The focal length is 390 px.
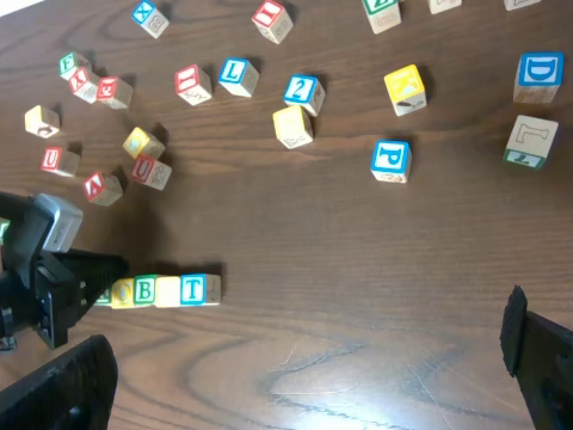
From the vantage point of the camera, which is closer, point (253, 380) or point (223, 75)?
point (253, 380)

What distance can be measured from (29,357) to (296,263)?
377 millimetres

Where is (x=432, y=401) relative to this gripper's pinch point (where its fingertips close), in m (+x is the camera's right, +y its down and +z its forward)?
(0.117, 0.119, 0.218)

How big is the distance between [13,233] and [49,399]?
330 millimetres

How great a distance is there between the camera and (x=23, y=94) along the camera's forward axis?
0.62 m

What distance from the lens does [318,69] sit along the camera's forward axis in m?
0.42

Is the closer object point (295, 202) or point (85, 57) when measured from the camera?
point (295, 202)

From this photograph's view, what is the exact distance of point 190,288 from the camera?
0.39 meters

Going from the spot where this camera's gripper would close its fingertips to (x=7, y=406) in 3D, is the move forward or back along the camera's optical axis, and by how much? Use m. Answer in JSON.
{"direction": "back", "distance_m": 0.029}

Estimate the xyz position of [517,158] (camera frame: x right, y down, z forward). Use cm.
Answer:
(19.3, -4.7, 31.4)

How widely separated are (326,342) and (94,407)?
0.29 metres

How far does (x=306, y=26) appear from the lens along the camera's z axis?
443 mm

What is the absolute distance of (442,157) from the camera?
1.155ft

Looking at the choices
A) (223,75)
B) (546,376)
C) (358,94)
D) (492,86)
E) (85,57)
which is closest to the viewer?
(546,376)

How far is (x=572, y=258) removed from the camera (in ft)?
0.97

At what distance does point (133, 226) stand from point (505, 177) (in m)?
0.41

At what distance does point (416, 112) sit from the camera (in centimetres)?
37.1

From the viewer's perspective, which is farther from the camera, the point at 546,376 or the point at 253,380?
the point at 253,380

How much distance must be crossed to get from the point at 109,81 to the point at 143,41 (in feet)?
0.28

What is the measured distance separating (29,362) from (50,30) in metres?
0.51

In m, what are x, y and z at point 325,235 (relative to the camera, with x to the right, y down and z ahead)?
(0.038, 0.020, 0.379)

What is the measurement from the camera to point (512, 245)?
0.32 meters

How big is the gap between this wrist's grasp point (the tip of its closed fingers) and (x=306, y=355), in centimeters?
28.4

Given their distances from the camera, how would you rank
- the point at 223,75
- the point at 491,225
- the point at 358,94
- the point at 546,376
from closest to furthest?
1. the point at 546,376
2. the point at 491,225
3. the point at 358,94
4. the point at 223,75

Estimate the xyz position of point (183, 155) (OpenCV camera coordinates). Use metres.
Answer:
(-0.124, -0.071, 0.470)

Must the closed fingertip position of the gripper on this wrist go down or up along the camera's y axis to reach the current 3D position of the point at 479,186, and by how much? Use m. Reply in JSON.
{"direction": "up", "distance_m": 0.059}

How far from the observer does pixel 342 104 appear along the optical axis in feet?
1.32
